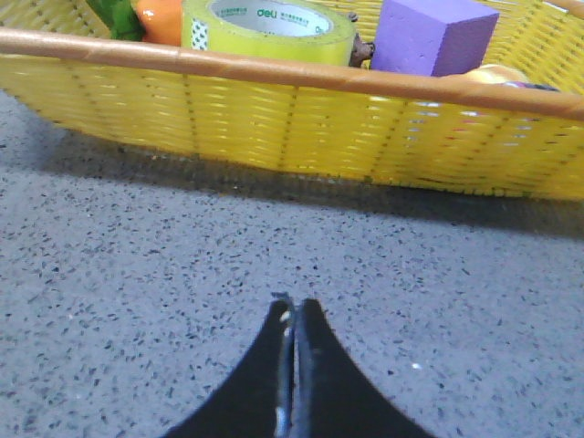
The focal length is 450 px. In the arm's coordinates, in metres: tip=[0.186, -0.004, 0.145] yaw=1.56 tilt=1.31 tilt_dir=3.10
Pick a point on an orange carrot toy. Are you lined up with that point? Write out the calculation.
Orange carrot toy: pixel (156, 18)
Where the gripper would land if lowered straight down: (283, 419)
Offset right in the image ≈ -0.093 m
Offset up in the image ≈ 0.251 m
Image right, in the arm's axes = (cos(yaw), sin(yaw)) = (cos(1.56), sin(1.56)) = (0.011, 1.000)
Image up, in the arm's axes = (-sin(yaw), cos(yaw)) = (-1.000, 0.011)
Move = offset right × image right + offset up × image up = -0.093 × (0.011, 1.000) + 0.251 × (-1.000, 0.011) = (-0.252, -0.090) m
Target = tip + move = (0.186, -0.004) + (-0.252, -0.090) = (-0.066, -0.094) m
Distance to move = √((-0.252)² + (-0.090)²) = 0.268 m
Lined up (within 0.02 m)? 0.268 ≥ 0.02, so no
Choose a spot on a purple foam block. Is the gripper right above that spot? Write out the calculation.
Purple foam block: pixel (429, 35)
Where the gripper would land if lowered straight down: (283, 419)
Offset right in the image ≈ 0.094 m
Offset up in the image ≈ 0.245 m
Image right, in the arm's axes = (cos(yaw), sin(yaw)) = (cos(1.56), sin(1.56)) = (0.011, 1.000)
Image up, in the arm's axes = (-sin(yaw), cos(yaw)) = (-1.000, 0.011)
Move = offset right × image right + offset up × image up = 0.094 × (0.011, 1.000) + 0.245 × (-1.000, 0.011) = (-0.244, 0.097) m
Target = tip + move = (0.186, -0.004) + (-0.244, 0.097) = (-0.058, 0.093) m
Distance to move = √((-0.244)² + 0.097²) = 0.263 m
Lined up (within 0.02 m)? 0.263 ≥ 0.02, so no
